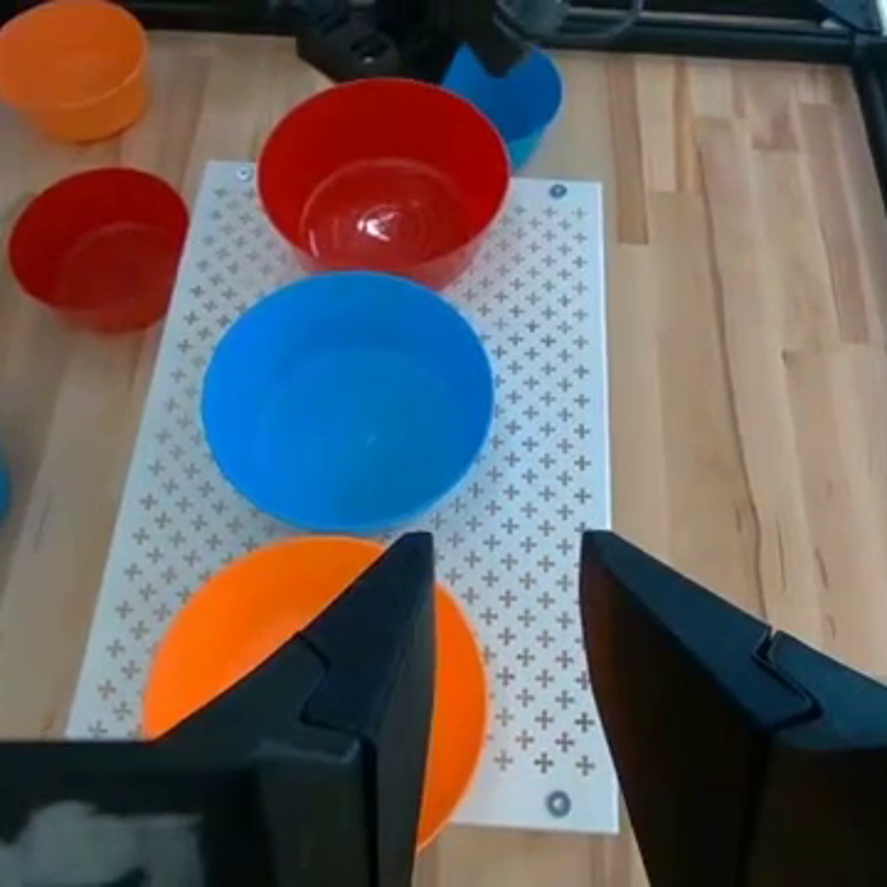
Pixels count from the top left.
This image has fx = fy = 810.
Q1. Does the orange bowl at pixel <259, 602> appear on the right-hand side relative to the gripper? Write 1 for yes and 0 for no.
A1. 0

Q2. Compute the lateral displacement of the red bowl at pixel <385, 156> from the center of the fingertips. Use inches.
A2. Looks like 1.8 inches left.

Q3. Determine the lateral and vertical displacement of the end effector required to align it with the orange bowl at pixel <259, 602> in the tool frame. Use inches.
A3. Move 3.3 inches left and 4.3 inches down.

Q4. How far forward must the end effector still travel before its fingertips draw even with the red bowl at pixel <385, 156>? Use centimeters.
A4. Roughly 35.3 centimeters.

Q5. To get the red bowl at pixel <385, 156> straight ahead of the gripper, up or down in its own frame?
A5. It's up.

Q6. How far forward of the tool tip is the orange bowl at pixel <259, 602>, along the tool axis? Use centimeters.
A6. About 16.9 centimeters along the axis.

